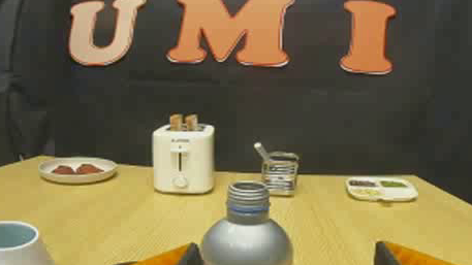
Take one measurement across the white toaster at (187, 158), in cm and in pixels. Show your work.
Actual size ≈ 12.9 cm
Edge pixels: (153, 158), (213, 158)
Size in the image = 213 - 153 = 60 px
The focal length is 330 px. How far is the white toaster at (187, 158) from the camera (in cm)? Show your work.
Distance from the camera = focal length × actual size / size in the image = 330 × 12.9 / 60 = 71.0 cm
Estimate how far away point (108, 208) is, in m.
0.540
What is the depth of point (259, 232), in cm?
21.4
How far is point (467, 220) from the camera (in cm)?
51.7
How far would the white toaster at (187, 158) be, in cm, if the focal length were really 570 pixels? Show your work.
Distance from the camera = focal length × actual size / size in the image = 570 × 12.9 / 60 = 122.5 cm
